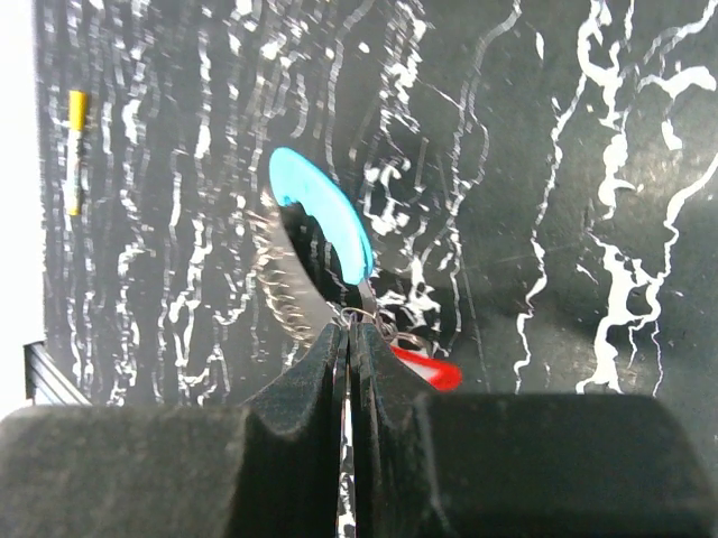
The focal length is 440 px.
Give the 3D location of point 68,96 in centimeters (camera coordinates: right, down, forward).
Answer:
(-34.1, -20.7, 51.2)

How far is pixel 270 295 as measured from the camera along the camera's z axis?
0.323 m

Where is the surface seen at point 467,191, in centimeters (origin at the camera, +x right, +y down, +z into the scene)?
(5.6, -4.2, 22.8)

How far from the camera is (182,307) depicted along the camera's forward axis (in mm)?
407

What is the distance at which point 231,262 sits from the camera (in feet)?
1.161

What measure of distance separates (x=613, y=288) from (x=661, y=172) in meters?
0.051

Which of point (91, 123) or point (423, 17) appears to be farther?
point (91, 123)

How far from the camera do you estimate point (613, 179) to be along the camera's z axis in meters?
0.187

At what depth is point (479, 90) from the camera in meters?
0.219

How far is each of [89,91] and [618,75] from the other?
0.515 meters

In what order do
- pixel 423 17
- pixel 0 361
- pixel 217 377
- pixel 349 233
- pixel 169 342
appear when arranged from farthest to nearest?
1. pixel 0 361
2. pixel 169 342
3. pixel 217 377
4. pixel 423 17
5. pixel 349 233

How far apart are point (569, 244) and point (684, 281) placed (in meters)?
0.046

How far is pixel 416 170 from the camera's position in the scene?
0.245m

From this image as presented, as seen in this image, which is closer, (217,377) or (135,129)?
(217,377)

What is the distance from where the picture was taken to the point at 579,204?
7.73 inches

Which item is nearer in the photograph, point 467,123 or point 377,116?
point 467,123

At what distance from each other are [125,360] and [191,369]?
138 mm

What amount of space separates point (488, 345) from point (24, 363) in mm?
776

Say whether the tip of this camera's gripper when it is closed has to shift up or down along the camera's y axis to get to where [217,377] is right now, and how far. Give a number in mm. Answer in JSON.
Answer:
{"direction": "down", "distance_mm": 74}

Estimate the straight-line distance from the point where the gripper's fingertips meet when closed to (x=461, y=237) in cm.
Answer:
10.9

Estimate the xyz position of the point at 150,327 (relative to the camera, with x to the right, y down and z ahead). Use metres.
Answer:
(-0.213, 0.056, 0.447)

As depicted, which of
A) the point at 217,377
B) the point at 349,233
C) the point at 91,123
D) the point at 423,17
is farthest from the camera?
the point at 91,123

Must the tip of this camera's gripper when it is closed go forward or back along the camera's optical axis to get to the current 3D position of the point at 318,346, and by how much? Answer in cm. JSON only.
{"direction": "back", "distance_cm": 3.3}

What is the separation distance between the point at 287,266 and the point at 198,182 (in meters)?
0.143

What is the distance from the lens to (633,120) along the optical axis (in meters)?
0.181

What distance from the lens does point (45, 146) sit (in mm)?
574

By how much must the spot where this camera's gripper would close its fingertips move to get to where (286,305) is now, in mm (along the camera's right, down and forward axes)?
(-42, 5, 153)
